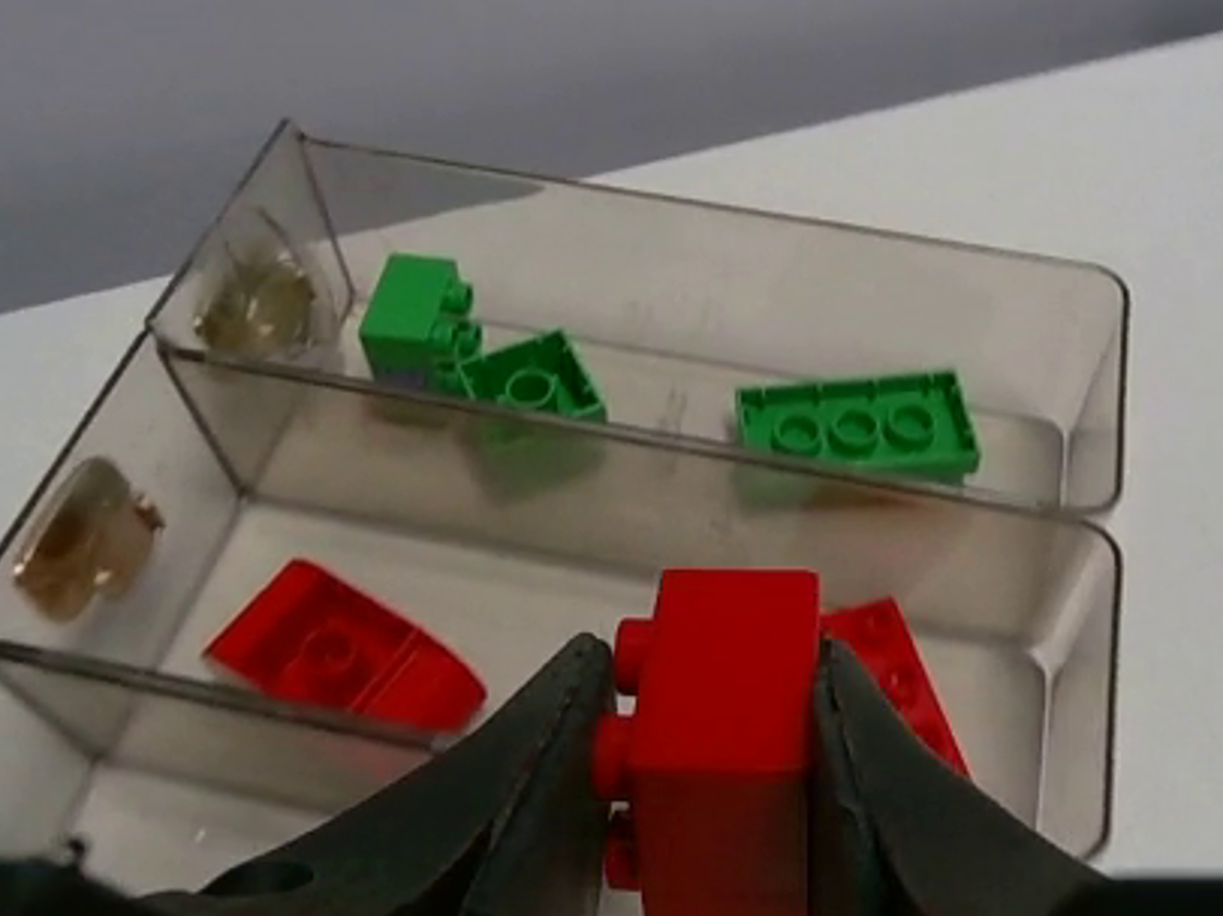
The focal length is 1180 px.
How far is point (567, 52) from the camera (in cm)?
40.3
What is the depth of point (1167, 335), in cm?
36.9
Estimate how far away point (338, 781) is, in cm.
25.5
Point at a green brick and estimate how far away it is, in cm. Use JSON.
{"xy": [902, 426], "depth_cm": 33.4}
